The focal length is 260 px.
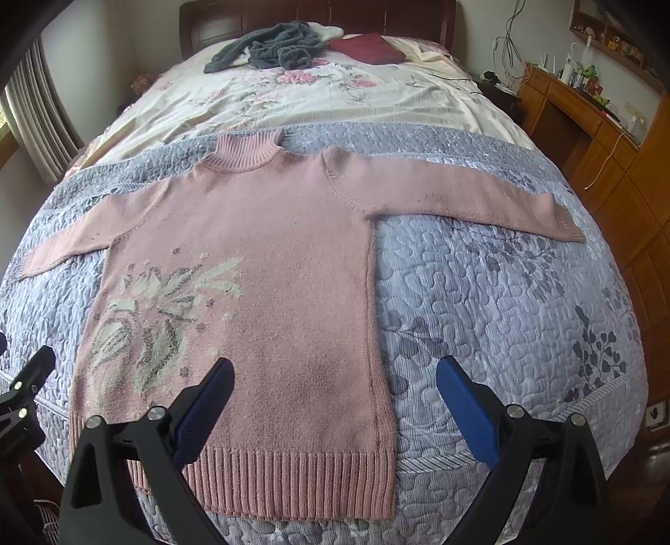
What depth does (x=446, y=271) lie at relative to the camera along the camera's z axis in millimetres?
293

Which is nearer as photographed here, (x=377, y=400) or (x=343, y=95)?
(x=377, y=400)

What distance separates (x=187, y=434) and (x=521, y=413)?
112mm

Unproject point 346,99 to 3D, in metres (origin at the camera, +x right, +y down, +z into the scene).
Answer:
(0.034, -0.525, 0.590)

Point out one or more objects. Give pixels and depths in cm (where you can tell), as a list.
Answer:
- wooden dresser [586, 126]
- quilt [503, 302]: 27.3 cm

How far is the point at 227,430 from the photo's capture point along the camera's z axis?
0.686ft

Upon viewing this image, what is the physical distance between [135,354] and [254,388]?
16.4 cm

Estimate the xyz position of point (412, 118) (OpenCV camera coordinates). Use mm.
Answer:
(191, -412, 514)

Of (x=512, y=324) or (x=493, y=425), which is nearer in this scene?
(x=493, y=425)

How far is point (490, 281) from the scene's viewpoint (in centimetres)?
28.7

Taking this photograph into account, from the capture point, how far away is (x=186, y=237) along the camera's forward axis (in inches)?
13.58

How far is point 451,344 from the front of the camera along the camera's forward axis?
0.252m

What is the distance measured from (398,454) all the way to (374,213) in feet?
0.975

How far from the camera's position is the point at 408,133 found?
470 millimetres

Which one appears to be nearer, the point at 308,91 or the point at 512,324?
the point at 512,324

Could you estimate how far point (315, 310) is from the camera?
10.84 inches

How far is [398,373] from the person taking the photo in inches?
9.48

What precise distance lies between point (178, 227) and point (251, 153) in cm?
22.3
